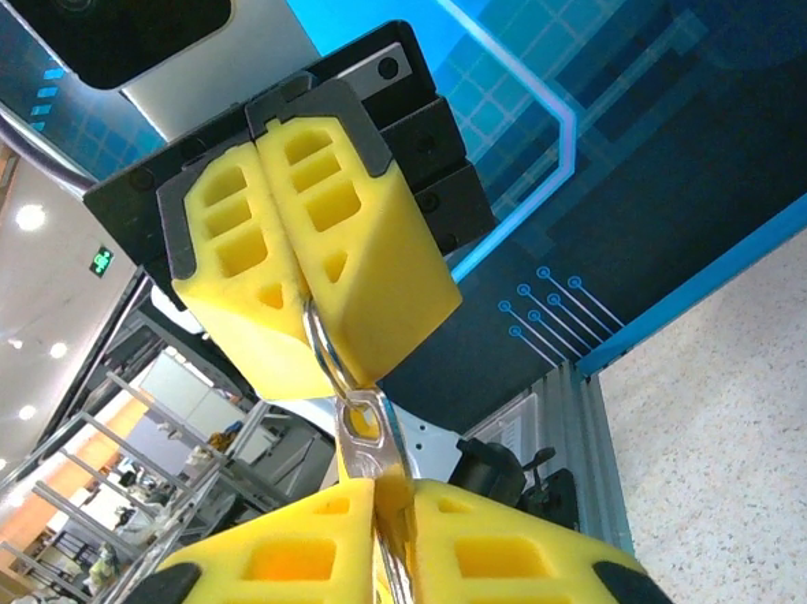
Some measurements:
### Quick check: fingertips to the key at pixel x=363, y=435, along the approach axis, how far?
0.5 centimetres

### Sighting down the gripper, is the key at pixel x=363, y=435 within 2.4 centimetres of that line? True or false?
true

